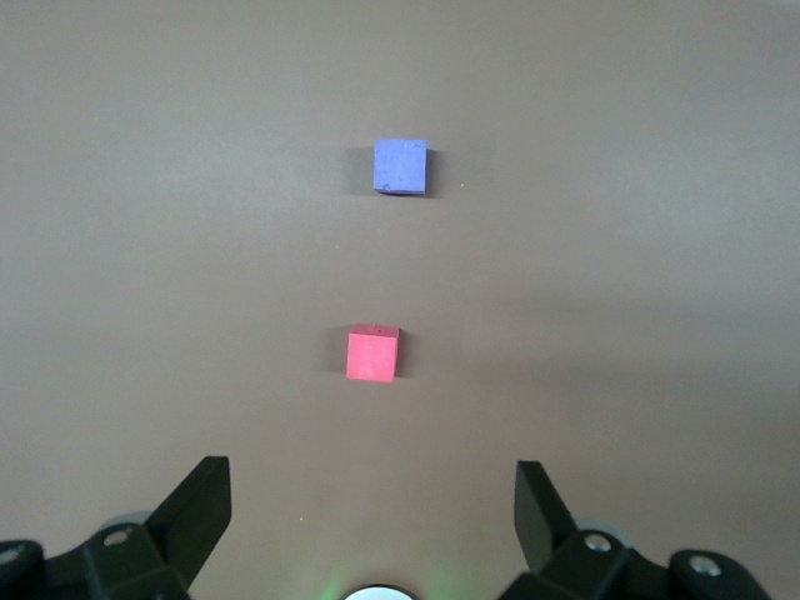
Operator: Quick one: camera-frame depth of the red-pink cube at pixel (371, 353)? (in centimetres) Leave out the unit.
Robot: 60.9
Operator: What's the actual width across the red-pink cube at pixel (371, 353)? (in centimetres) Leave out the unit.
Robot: 6.3
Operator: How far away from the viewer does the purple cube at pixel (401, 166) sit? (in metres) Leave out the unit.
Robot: 0.572
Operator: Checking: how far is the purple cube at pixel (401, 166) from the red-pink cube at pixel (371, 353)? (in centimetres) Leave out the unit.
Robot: 22.9
